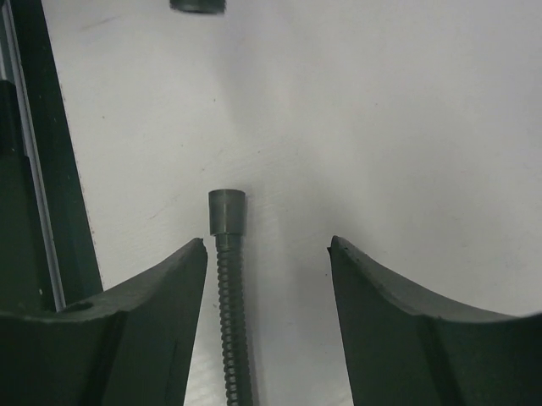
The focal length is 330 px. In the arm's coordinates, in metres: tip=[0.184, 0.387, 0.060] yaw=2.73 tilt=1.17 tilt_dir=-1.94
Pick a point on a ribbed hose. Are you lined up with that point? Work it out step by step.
Ribbed hose: at (229, 243)
Spot straight below the gripper: (278, 259)
Error right in the image ≈ -0.025 m
Error up in the image ≈ 0.008 m
Image right, in the arm's axes = (cos(yaw), sin(yaw)) = (cos(2.73), sin(2.73)) = (-0.916, 0.400)
Image up, in the arm's axes = (-sin(yaw), cos(yaw)) = (-0.400, -0.916)
Move = error right × image right + error up × image up = -0.025 × (-0.916, 0.400) + 0.008 × (-0.400, -0.916) = (0.020, -0.017) m
Goal = tip + move = (0.184, 0.387) + (0.020, -0.017) = (0.204, 0.370) m
Distance to move = √(0.020² + (-0.017)²) = 0.026 m
Lined up (within 0.02 m)? 0.026 ≥ 0.02, so no
